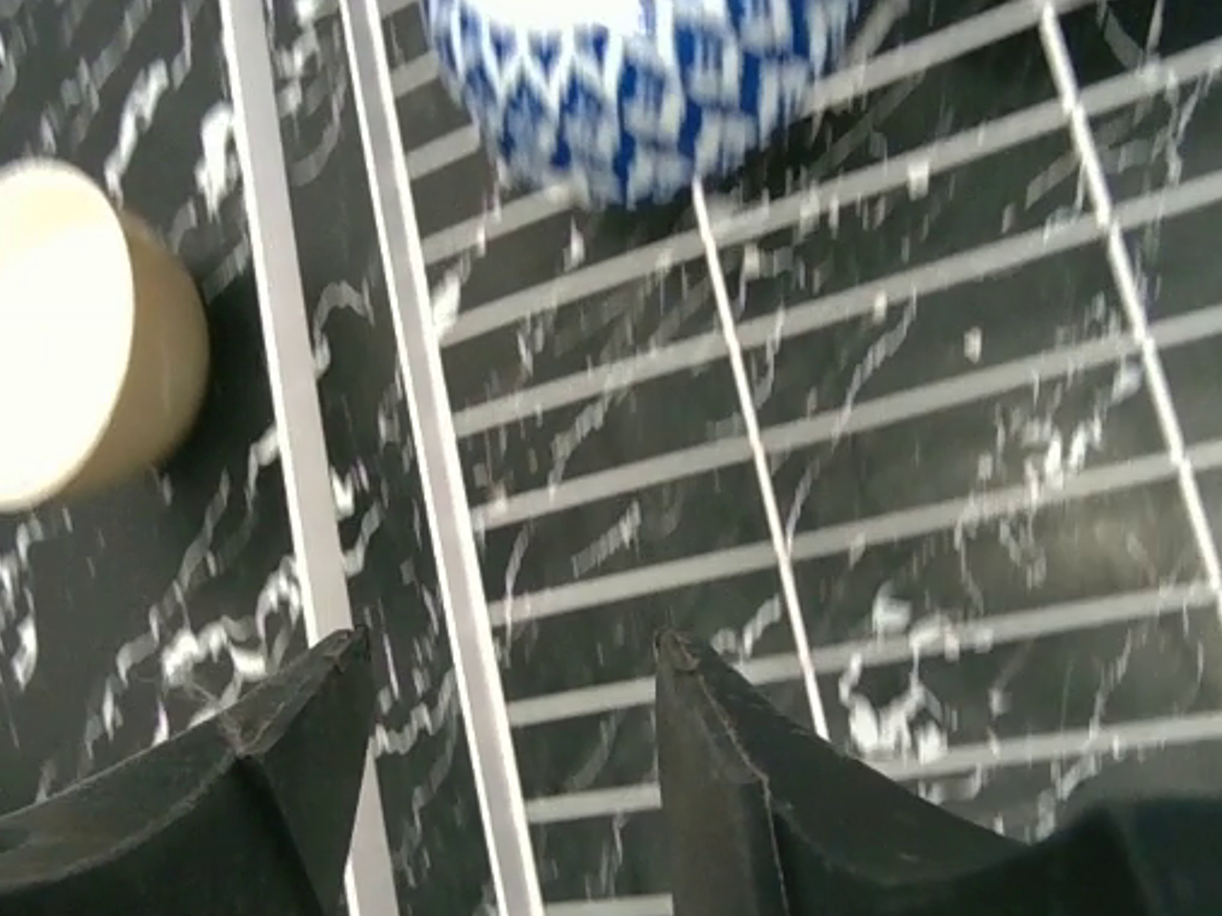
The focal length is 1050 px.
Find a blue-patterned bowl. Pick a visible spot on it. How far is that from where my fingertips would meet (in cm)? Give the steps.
Where the fingertips would meet: pixel (505, 652), depth ≈ 14.9 cm
Blue-patterned bowl: pixel (632, 49), depth ≈ 22.6 cm
Forward = object depth - fingertip depth = 22.6 - 14.9 = 7.7 cm
Right of the fingertips ≈ 2.3 cm
Down from the fingertips ≈ -12.2 cm
Distance = sqrt(forward^2 + right^2 + down^2) = sqrt(7.7^2 + 2.3^2 + (-12.2)^2) = 14.6 cm
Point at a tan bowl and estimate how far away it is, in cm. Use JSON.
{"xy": [59, 362], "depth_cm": 38.1}
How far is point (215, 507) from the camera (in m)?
0.39
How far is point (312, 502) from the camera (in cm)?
23.7
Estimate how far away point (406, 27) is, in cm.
35.8
